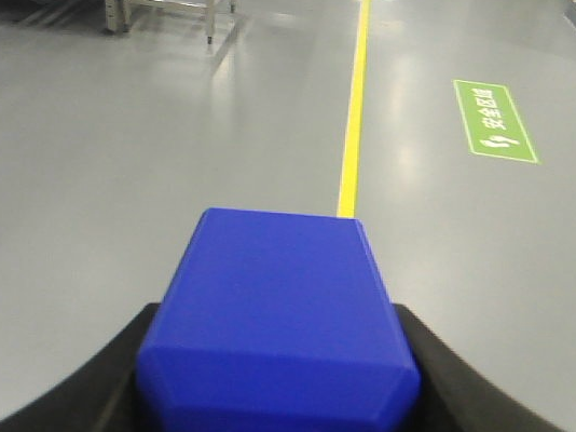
Q: How far back from the lens is the spot at <453, 233> in m? Digits only.
A: 1.78
Q: Which sits closer to the camera, the spot at <193, 66> or the spot at <315, 130>, in this frame?
A: spot at <315, 130>
Q: Does the spot at <242, 30> or the spot at <447, 210> sit farther from the camera?
A: spot at <242, 30>
Q: How far is the spot at <108, 48> from me, looking through this camera in m? Digits only.
A: 2.73
Q: I want to know how far the spot at <242, 30> is from the spot at <315, 130>. I need it in m. Digits only.
A: 1.19
Q: What's the camera depth reading for the spot at <424, 333> in m? Digits only.
A: 0.11
Q: The spot at <193, 66> and the spot at <447, 210>: distance in m? Digits only.
A: 1.47
Q: Please estimate how far the spot at <453, 233> lies from the spot at <424, 333>. I need it in m. Digits only.
A: 1.75
